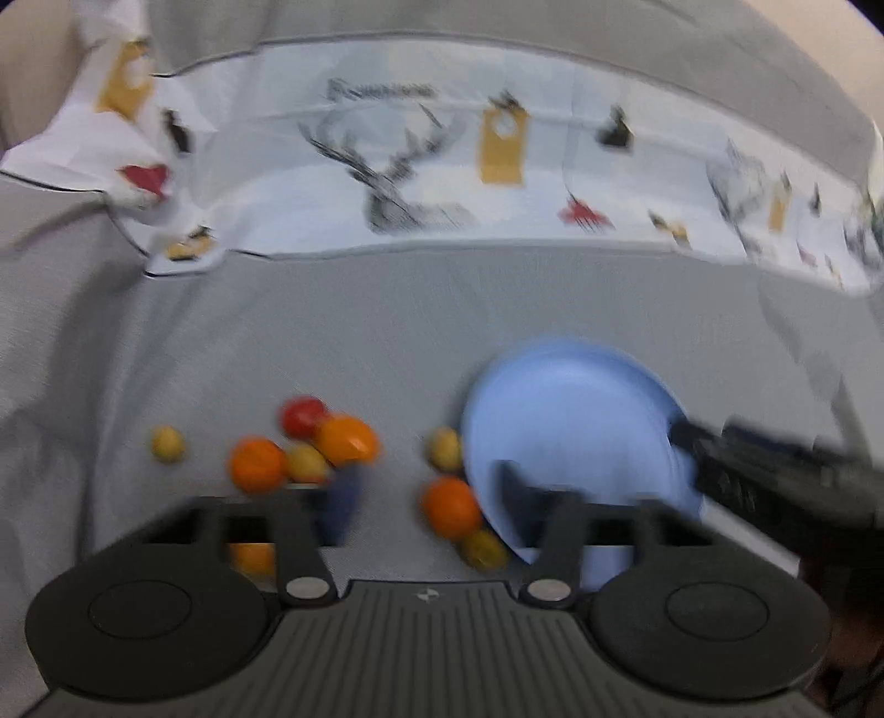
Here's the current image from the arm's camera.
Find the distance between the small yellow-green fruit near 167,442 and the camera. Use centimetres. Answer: 24 centimetres
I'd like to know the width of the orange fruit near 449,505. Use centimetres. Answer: 3 centimetres
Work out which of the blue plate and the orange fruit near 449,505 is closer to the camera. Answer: the orange fruit
